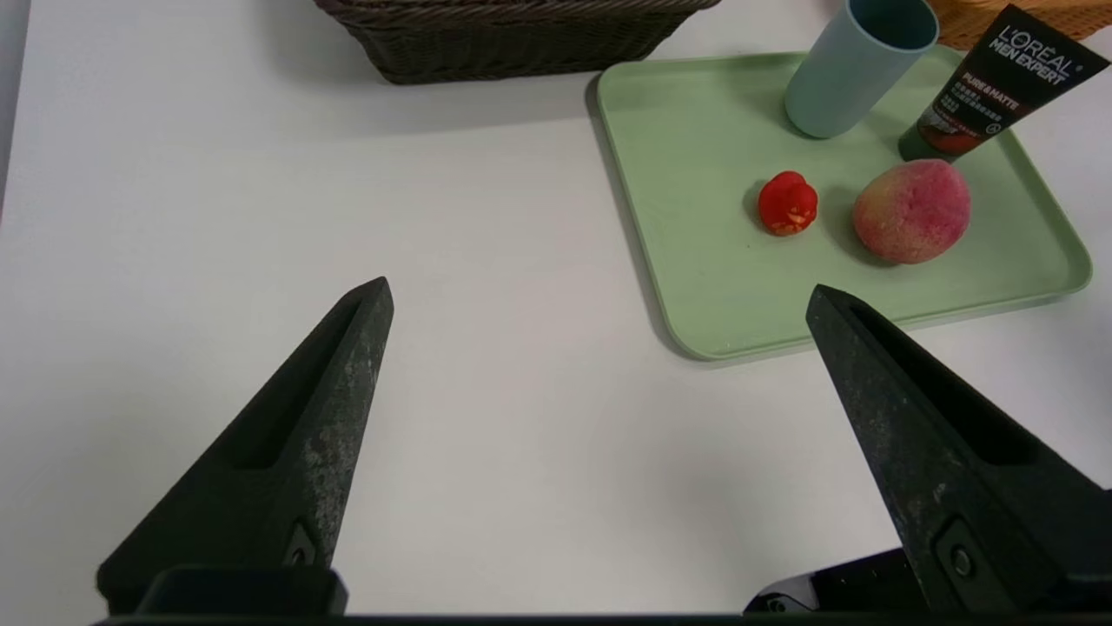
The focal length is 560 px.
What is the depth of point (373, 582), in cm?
31.6
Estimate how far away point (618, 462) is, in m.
0.360
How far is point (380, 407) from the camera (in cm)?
35.4
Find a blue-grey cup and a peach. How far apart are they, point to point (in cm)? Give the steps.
Blue-grey cup: pixel (839, 88), depth ~ 43.0 cm
Peach: pixel (913, 203), depth ~ 39.3 cm
Difference across the image ~ 10.2 cm
Depth difference = 43.0 - 39.3 = 3.7 cm
Distance = sqrt(difference across the image**2 + depth difference**2) = sqrt(10.2**2 + 3.7**2) = 10.9 cm
